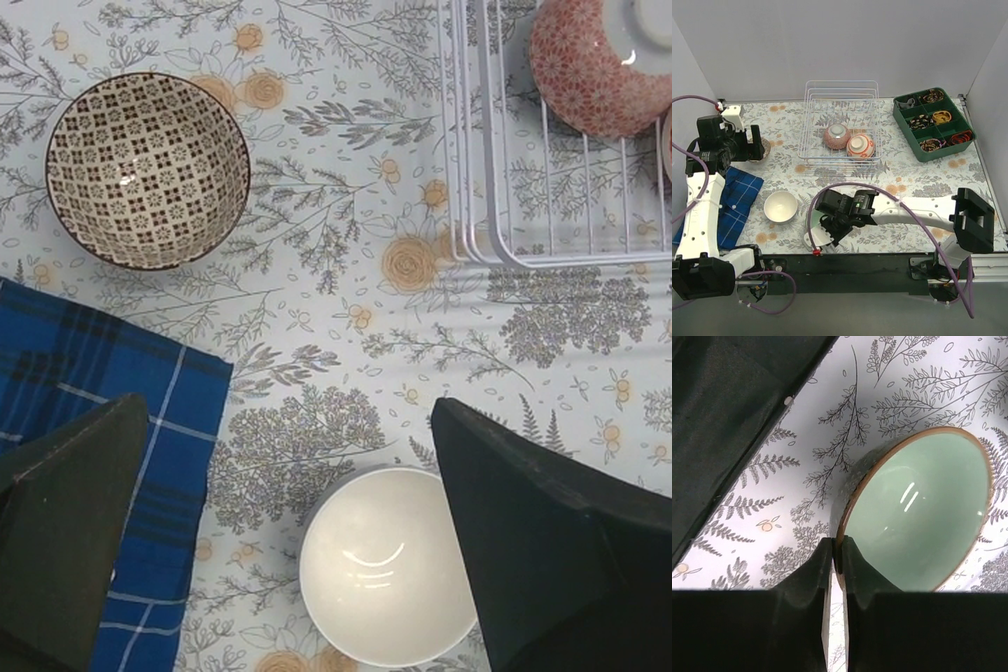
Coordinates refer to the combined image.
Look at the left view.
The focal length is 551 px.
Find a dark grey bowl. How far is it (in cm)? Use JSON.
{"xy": [147, 170], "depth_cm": 36.7}
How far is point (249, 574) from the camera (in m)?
0.38
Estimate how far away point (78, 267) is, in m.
0.37
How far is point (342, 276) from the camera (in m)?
0.39
